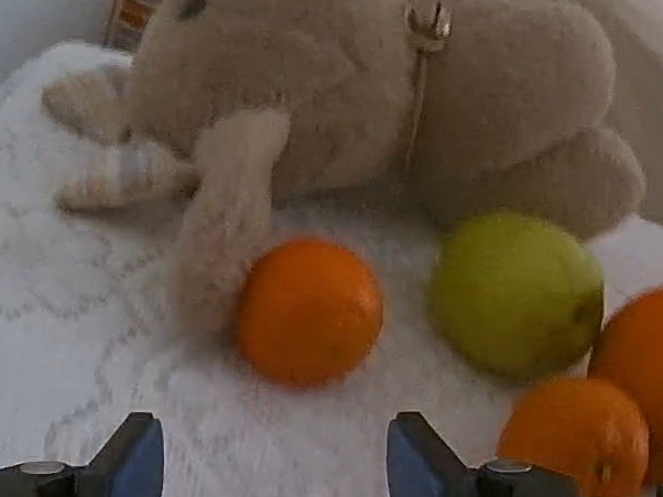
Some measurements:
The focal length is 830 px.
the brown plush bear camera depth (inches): 11
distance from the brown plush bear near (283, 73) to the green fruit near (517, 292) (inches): 4
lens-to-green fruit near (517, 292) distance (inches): 11
